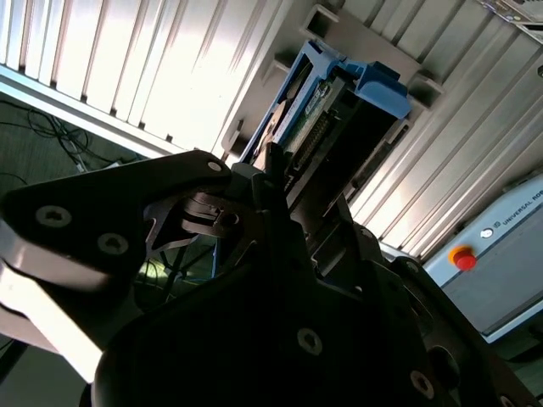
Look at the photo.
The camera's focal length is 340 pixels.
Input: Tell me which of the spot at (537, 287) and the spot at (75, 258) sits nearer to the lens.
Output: The spot at (75, 258)
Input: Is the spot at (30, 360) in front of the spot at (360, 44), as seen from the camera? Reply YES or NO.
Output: NO
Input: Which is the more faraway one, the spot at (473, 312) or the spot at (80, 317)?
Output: The spot at (473, 312)
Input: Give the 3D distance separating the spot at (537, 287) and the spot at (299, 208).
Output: About 613 mm
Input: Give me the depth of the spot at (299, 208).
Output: About 138 mm
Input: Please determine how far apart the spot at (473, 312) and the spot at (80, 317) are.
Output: About 667 mm
